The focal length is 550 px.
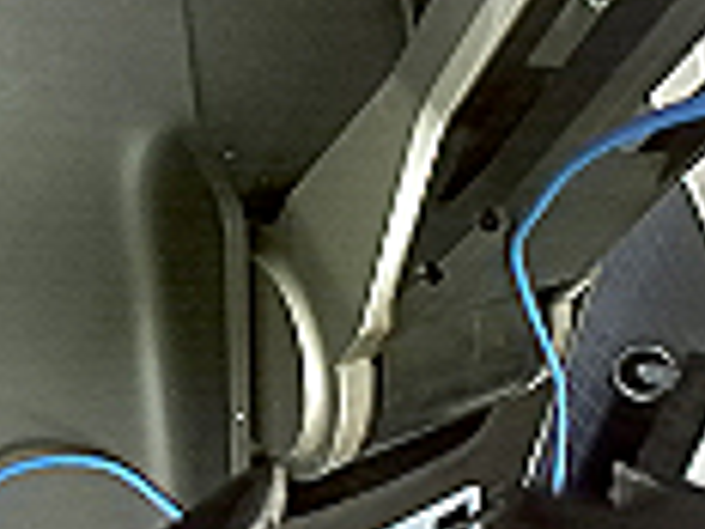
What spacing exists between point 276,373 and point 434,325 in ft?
0.252

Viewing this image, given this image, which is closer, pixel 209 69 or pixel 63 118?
pixel 63 118

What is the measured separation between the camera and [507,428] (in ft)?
1.464

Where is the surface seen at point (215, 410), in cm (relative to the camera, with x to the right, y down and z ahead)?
(-6.9, 7.3, 27.2)

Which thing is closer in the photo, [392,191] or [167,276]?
[392,191]

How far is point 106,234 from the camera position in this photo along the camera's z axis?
0.839ft

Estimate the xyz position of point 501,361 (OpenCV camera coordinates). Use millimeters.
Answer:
(80, 52, 291)

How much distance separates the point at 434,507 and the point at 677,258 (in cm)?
128.4

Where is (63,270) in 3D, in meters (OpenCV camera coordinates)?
(-0.131, 0.003, 0.246)

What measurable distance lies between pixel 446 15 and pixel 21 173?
0.188 metres

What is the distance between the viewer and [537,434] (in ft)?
1.546

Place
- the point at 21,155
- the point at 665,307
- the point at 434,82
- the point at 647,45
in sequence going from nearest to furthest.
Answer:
1. the point at 647,45
2. the point at 434,82
3. the point at 21,155
4. the point at 665,307

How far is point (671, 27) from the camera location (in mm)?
146

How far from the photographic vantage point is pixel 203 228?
256 mm

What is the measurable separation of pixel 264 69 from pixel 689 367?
45.62 inches

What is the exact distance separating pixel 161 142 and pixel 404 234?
0.134 m

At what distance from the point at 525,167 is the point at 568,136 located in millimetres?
16

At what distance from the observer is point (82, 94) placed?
248 millimetres

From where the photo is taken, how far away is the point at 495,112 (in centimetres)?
20.6

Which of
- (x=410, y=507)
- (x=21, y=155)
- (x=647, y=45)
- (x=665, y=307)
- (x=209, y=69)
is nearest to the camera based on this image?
(x=647, y=45)

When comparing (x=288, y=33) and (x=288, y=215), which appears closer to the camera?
(x=288, y=215)

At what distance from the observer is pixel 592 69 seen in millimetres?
159

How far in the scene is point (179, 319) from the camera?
0.267 meters
